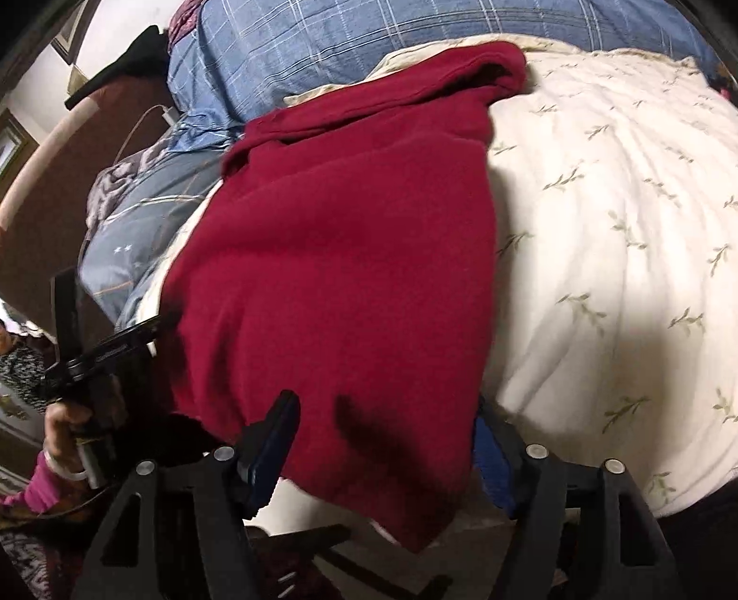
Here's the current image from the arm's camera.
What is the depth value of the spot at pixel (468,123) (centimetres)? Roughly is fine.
~17 cm
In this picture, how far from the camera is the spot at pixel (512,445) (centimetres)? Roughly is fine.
~7 cm
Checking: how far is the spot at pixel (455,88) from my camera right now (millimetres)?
~191 mm
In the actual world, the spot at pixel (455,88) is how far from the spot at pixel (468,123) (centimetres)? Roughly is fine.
~6 cm
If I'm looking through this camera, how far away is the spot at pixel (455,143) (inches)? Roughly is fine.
~5 in
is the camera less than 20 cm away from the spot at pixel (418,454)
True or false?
True
